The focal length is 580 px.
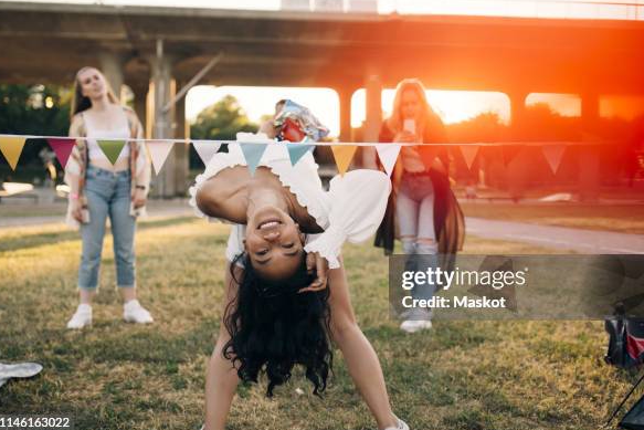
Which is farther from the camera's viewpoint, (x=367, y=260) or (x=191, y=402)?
(x=367, y=260)

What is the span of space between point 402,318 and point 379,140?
1.50 metres

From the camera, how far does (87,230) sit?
4.81m

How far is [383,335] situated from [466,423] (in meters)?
1.58

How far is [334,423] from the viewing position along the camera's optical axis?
115 inches

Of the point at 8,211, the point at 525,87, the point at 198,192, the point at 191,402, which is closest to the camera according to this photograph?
the point at 198,192

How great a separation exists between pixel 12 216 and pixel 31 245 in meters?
6.47

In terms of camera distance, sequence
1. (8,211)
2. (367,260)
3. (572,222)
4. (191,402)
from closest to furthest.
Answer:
(191,402)
(572,222)
(367,260)
(8,211)

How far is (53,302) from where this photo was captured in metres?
5.46

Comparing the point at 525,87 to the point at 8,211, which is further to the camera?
the point at 8,211

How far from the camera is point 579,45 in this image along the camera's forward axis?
52.2 ft

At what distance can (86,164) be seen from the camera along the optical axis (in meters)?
4.72

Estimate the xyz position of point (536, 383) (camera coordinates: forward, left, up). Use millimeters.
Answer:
(3486, -1285, -1007)

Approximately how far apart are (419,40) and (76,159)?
16658 mm

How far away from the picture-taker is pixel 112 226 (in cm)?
497

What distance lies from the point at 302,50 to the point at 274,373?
20.4 metres

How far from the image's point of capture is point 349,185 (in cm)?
240

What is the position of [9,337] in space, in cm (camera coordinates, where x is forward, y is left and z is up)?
(433, 231, -91)

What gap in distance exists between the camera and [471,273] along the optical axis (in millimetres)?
3368

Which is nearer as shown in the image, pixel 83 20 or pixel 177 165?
pixel 83 20

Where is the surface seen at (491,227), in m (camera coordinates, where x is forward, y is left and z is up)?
(8.47, -2.46, -0.18)

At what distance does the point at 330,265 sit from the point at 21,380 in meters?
2.29

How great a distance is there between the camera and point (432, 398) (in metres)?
3.24
